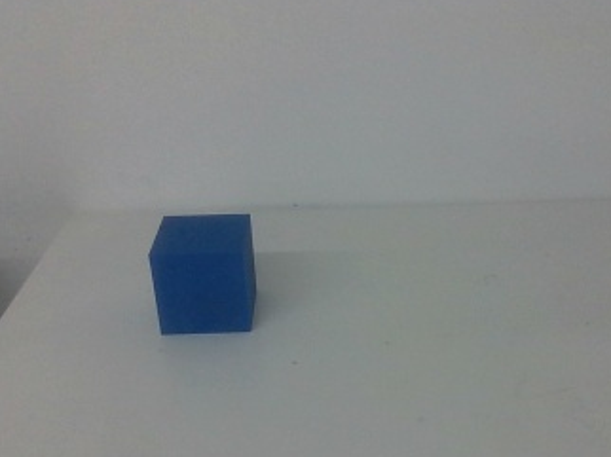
the blue cube at (203,268) span across ... 5.5 cm.
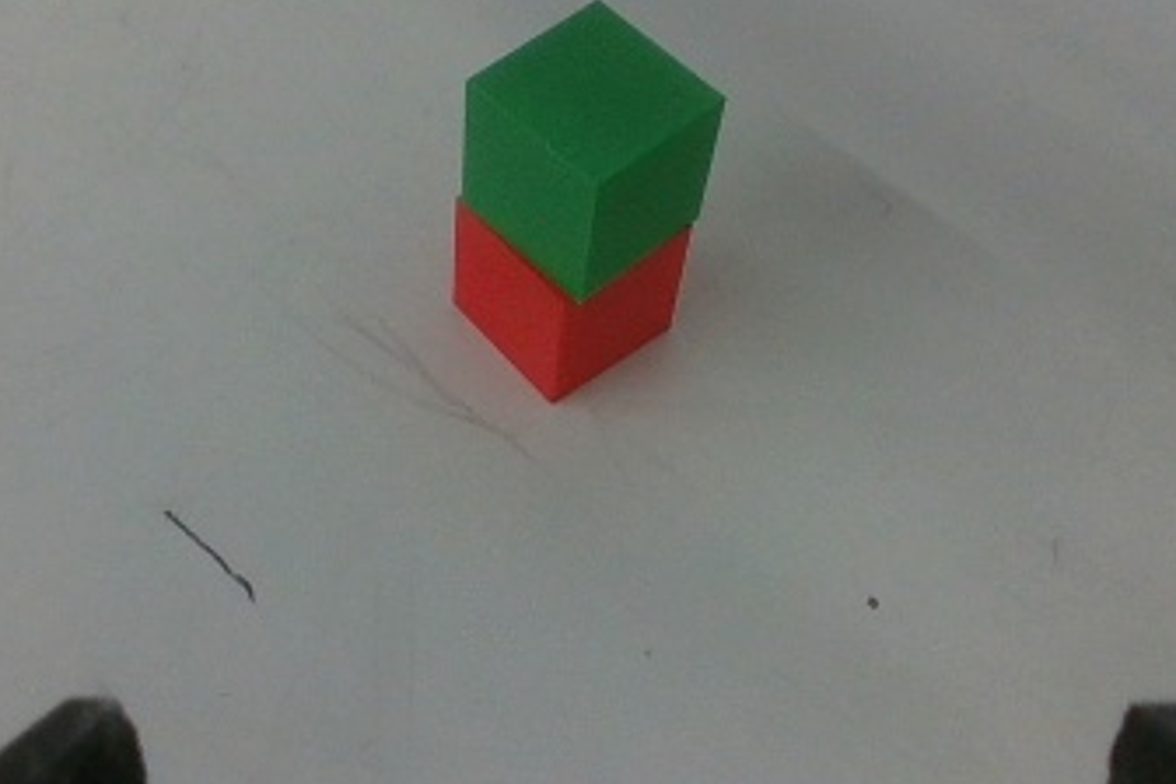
the green cube at (596,117) span across ... 7.2 cm.
